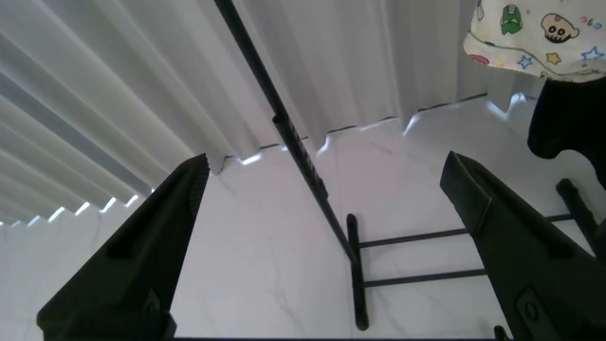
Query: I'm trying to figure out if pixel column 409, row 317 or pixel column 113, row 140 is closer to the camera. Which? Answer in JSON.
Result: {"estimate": "pixel column 409, row 317"}
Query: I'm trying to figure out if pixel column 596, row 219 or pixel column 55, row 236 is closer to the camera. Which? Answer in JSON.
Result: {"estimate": "pixel column 596, row 219"}
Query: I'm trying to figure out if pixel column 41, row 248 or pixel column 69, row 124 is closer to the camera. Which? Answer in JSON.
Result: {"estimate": "pixel column 69, row 124"}
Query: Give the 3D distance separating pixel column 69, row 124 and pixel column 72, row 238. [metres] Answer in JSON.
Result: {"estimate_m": 0.72}
